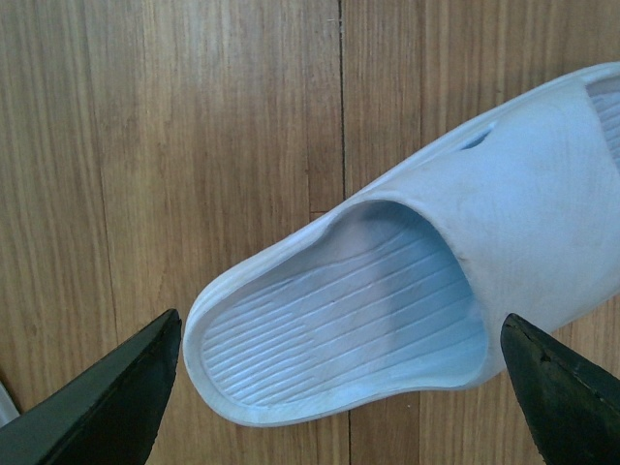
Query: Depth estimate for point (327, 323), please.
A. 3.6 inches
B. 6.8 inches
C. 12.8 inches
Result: B
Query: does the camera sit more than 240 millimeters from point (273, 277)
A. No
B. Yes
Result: A
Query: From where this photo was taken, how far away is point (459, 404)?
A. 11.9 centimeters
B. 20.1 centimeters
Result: B
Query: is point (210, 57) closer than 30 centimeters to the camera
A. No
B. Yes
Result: B
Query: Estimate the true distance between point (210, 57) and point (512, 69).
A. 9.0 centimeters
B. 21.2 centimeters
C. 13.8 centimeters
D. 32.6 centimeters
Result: C
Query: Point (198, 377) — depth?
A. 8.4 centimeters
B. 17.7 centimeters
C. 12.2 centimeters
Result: B
